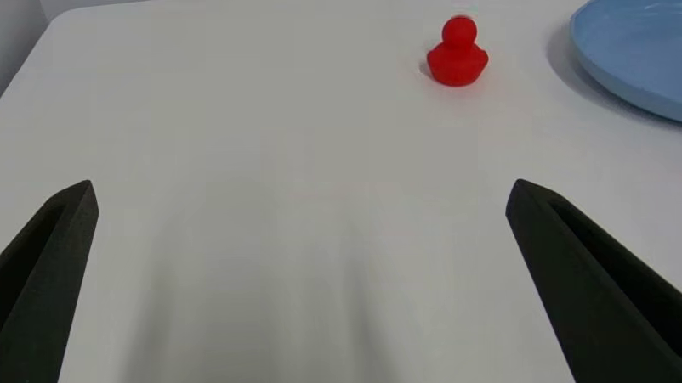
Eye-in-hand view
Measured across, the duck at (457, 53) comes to 0.039 m.
